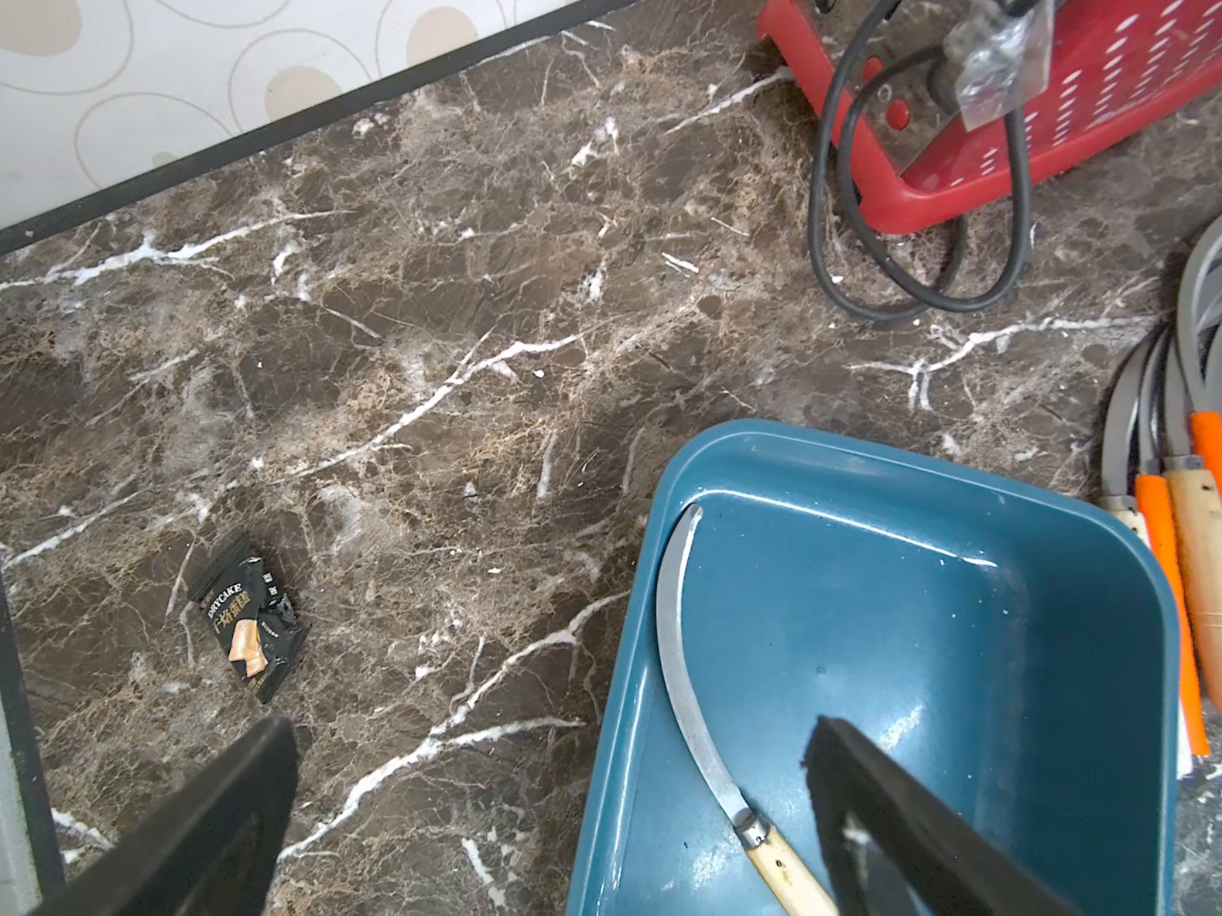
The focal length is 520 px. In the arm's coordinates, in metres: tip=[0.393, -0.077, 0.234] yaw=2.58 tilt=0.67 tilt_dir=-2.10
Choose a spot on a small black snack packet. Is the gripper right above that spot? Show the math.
Small black snack packet: at (237, 589)
Where the gripper would land: (564, 618)
Offset right in the picture ≈ -0.187 m
Offset up in the picture ≈ 0.018 m
Picture right, in the arm's axes = (cos(yaw), sin(yaw)) = (cos(2.58), sin(2.58)) = (-0.846, 0.533)
Picture up, in the arm's axes = (-sin(yaw), cos(yaw)) = (-0.533, -0.846)
Move = offset right × picture right + offset up × picture up = -0.187 × (-0.846, 0.533) + 0.018 × (-0.533, -0.846) = (0.149, -0.115) m
Goal = tip + move = (0.393, -0.077) + (0.149, -0.115) = (0.542, -0.192) m
Distance to move = √(0.149² + (-0.115)²) = 0.188 m
Lined up (within 0.02 m)? 0.188 ≥ 0.02, so no
